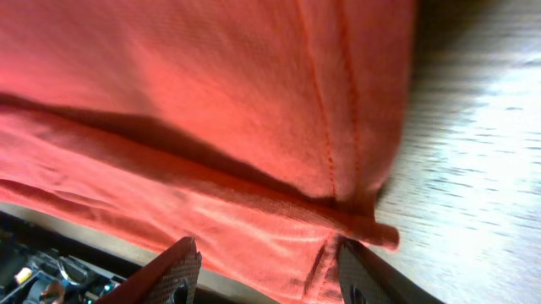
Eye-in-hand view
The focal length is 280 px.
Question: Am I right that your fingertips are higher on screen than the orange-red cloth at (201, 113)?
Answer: No.

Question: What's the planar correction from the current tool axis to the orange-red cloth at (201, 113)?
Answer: Left: 0.020 m, then up: 0.047 m.

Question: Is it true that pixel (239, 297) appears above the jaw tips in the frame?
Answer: No.

